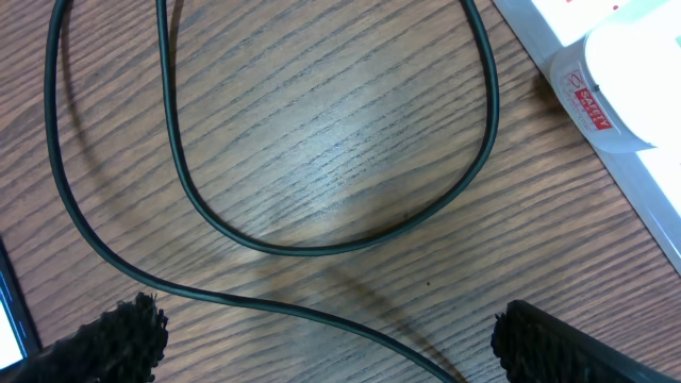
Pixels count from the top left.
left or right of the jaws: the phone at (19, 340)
left
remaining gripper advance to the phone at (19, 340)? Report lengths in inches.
2.3
